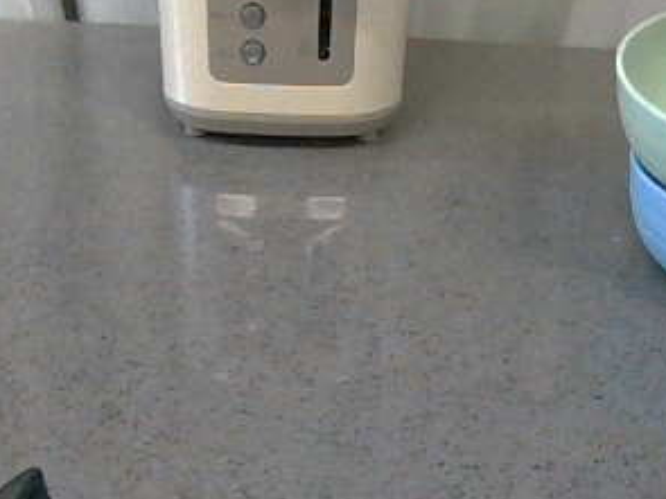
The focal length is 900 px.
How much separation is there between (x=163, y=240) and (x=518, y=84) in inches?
13.96

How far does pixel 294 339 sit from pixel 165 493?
0.349 ft

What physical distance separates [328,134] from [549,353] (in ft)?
0.769

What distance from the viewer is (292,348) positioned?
382 millimetres

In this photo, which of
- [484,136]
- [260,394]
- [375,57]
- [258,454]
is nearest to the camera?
[258,454]

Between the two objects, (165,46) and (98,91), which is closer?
(165,46)

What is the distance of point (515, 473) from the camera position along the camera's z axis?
0.318 m

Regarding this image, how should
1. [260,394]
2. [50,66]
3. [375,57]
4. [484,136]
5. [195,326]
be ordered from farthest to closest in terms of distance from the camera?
[50,66], [484,136], [375,57], [195,326], [260,394]

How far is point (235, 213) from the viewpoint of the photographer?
0.493 meters

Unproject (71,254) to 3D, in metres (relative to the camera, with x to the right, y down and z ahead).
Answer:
(-0.129, 0.003, 0.447)

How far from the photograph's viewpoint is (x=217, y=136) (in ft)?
1.914

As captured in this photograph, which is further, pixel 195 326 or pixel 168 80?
pixel 168 80

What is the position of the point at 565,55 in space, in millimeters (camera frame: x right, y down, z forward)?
(197, -163, 773)

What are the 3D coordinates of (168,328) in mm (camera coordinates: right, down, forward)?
(-72, 35, 392)

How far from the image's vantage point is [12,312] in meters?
0.398

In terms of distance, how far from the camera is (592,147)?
23.37 inches

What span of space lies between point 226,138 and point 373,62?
0.356ft

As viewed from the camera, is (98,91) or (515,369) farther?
(98,91)

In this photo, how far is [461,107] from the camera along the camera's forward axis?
2.139ft

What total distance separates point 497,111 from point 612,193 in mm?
138

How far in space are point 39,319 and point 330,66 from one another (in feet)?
0.764

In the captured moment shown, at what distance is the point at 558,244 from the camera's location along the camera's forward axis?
1.554 feet

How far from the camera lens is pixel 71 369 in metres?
0.362
